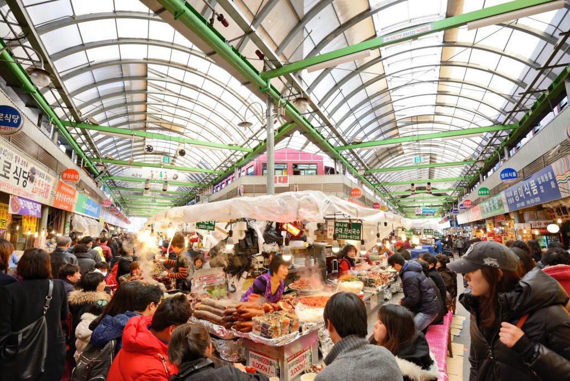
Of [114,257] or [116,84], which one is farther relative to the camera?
[116,84]

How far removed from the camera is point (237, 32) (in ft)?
28.7

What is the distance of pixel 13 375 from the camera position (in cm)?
288

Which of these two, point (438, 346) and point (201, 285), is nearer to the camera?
point (438, 346)

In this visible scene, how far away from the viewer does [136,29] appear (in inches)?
381

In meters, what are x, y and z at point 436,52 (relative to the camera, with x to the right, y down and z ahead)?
(6.53, -5.95, 11.99)

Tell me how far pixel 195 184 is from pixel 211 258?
1886cm

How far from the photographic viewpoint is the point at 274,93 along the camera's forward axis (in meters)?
9.90

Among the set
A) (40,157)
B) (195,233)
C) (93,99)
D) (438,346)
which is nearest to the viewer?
(438,346)

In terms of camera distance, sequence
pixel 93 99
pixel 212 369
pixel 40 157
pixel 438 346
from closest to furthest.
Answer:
pixel 212 369 → pixel 438 346 → pixel 40 157 → pixel 93 99

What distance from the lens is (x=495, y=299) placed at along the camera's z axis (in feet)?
6.26

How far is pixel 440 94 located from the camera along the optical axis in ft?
49.8

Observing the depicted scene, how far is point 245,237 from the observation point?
23.5ft

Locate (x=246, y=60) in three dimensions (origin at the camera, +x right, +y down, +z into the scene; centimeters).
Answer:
(-115, -386, 828)

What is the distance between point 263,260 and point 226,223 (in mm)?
1790

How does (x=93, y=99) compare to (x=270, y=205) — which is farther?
(x=93, y=99)

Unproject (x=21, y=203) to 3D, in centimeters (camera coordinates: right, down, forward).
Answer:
(-787, 37, 830)

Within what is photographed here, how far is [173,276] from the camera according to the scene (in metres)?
7.43

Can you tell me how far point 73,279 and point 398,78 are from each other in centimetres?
1440

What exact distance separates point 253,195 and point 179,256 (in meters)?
10.5

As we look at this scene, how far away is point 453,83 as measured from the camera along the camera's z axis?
46.2ft

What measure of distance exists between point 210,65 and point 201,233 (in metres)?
7.31

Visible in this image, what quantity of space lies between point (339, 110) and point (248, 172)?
31.1 feet
